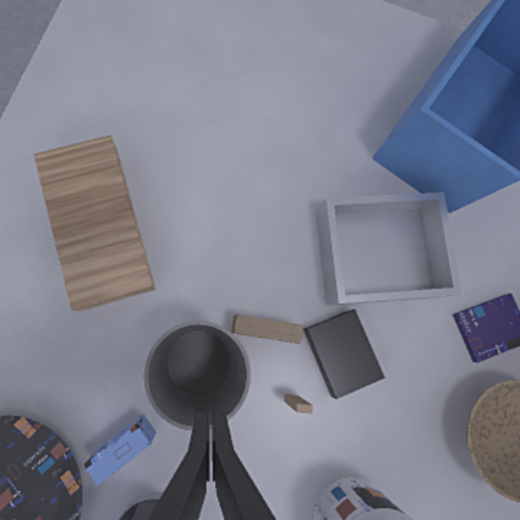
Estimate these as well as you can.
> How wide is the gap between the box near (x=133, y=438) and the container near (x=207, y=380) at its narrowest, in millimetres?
34
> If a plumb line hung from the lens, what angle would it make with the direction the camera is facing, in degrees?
13
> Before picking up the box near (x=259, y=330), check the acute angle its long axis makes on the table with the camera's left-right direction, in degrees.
8
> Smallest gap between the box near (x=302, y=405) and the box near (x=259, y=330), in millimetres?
49
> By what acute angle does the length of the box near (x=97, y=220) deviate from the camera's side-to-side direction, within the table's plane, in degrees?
72
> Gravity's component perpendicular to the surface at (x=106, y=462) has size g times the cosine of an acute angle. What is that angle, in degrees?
0
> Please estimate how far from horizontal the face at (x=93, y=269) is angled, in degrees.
0
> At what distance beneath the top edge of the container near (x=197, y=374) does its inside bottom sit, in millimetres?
107
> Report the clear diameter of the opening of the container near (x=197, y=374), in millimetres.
69
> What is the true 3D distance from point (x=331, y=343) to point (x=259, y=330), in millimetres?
76
